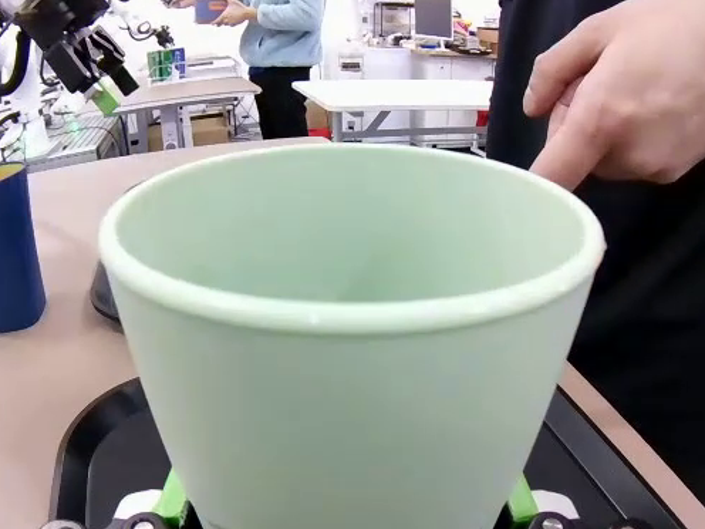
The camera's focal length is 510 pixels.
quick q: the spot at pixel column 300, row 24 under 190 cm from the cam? Yep.
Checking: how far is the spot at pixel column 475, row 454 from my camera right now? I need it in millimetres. 68 mm from the camera.
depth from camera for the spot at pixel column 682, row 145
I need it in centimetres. Depth: 19.2 cm.
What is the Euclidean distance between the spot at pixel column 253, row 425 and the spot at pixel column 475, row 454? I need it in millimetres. roughly 31 mm
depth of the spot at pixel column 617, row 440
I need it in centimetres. Approximately 24.2 cm.
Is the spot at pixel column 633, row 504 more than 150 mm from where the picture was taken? Yep.
